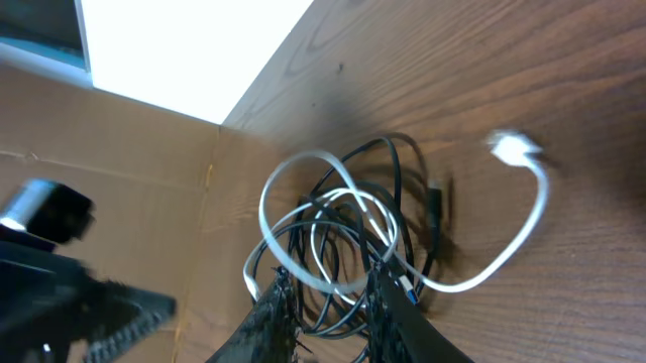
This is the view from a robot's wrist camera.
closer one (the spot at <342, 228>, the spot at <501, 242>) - the spot at <501, 242>
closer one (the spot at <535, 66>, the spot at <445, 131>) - the spot at <535, 66>
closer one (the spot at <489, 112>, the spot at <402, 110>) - the spot at <489, 112>
